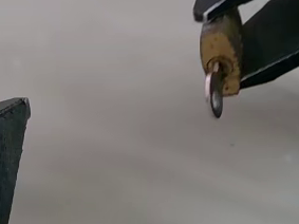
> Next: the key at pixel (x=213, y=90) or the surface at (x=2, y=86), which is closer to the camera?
The key at pixel (x=213, y=90).
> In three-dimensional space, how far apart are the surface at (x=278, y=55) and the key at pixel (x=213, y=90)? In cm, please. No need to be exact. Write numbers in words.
Three centimetres.
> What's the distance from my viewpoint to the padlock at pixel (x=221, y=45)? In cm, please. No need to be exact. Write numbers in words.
Eleven centimetres.
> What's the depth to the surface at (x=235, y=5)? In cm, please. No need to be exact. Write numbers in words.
Twelve centimetres.
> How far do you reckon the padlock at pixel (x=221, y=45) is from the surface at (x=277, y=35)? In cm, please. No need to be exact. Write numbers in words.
Four centimetres.
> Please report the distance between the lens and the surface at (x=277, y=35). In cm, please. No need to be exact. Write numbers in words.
Fourteen centimetres.
